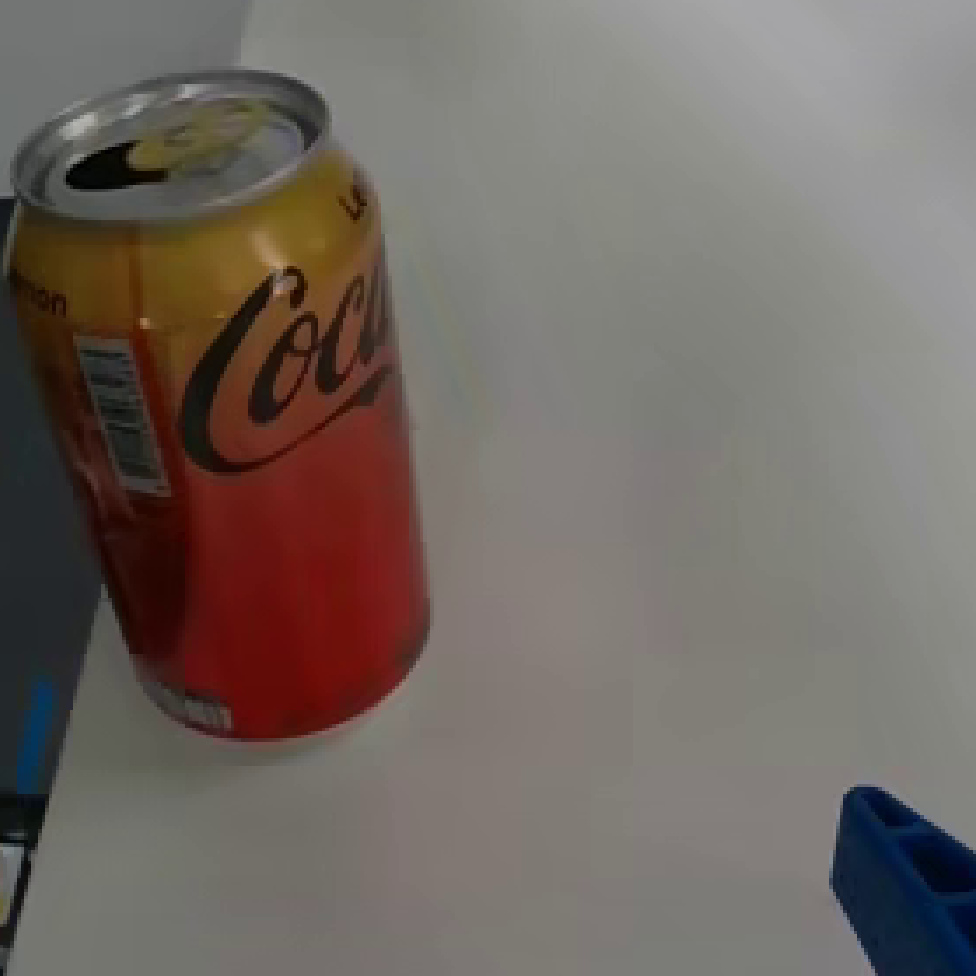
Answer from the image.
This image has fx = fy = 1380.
the can length estimate: 132 mm.
width of the can in scene: 64 mm.
the can z distance from camera: 225 mm.
